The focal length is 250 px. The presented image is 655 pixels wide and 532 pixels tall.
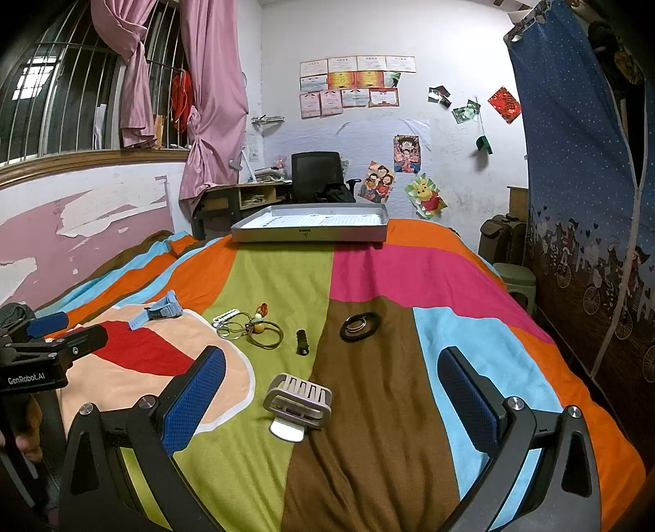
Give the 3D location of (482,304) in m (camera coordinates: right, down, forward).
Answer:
(0.256, 0.047, 0.365)

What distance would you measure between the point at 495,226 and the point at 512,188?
412 mm

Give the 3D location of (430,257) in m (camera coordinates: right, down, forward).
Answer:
(0.196, -0.036, 0.461)

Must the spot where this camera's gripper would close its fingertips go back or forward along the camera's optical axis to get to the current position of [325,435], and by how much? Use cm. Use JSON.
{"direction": "forward", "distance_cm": 7.0}

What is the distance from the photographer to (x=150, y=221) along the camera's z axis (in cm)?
107.1

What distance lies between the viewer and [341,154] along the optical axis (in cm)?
218.6

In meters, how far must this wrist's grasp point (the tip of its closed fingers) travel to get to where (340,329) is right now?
0.24

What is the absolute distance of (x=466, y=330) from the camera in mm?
311

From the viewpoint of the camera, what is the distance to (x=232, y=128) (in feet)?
5.32

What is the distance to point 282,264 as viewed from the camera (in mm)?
494

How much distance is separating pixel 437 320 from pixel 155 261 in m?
1.08

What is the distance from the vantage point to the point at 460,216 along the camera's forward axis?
2139mm

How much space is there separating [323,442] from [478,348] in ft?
0.73

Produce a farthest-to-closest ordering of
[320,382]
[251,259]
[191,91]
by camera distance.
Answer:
[191,91] > [251,259] > [320,382]

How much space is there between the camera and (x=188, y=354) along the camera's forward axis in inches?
12.00

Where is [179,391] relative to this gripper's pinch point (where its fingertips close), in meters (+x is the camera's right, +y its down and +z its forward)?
(-0.053, 0.004, -0.060)

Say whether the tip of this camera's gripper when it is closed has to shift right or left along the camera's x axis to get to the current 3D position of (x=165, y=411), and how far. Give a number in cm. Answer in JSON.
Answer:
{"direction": "left", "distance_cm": 5.3}

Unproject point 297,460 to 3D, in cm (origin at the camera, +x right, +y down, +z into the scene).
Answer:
(-2.9, 16.0, 17.4)

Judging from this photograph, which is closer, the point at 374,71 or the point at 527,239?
the point at 527,239

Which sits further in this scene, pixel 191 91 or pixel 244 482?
pixel 191 91

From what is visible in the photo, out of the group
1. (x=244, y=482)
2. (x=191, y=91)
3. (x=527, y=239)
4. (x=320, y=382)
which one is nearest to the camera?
(x=244, y=482)

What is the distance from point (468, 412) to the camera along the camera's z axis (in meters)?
0.07

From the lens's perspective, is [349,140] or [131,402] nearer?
[131,402]

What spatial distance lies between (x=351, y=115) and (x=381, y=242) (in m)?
2.11

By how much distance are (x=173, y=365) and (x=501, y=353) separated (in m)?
0.43

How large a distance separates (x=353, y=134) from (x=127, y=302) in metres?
2.26

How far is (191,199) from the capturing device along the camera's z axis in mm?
1292
